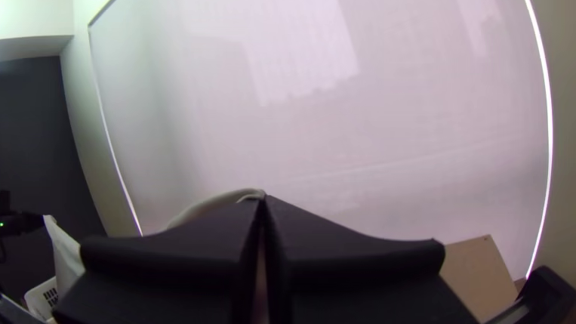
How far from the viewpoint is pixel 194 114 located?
2.925 ft

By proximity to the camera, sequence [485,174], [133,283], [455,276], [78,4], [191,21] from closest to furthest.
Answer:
[133,283], [455,276], [485,174], [191,21], [78,4]

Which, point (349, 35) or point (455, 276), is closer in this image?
point (455, 276)

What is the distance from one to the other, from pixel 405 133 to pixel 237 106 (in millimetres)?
529

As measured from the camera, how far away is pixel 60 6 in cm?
93.4

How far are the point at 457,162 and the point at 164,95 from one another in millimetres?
1055

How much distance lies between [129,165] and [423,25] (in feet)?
4.481

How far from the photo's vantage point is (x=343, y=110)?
0.712 m

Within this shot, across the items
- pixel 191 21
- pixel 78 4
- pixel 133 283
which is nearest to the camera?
pixel 133 283

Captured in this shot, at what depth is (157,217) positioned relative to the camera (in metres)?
1.160

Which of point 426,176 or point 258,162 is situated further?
point 258,162

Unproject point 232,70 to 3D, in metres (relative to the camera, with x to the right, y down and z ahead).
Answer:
(-0.176, -0.294, 0.787)

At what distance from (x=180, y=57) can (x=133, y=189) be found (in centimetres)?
76.4

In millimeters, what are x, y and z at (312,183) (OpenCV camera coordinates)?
(76, 69, 813)

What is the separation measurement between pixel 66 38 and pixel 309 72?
1618mm

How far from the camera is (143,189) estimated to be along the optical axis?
1142 millimetres

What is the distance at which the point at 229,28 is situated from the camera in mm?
745

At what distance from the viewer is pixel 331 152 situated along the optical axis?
76.1cm

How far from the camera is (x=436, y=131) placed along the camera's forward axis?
637 mm

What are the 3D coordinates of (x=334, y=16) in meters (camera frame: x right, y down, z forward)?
(0.137, -0.400, 0.633)

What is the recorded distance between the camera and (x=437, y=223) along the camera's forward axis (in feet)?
2.317

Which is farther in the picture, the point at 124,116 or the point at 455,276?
the point at 124,116

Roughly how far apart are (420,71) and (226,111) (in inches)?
24.39
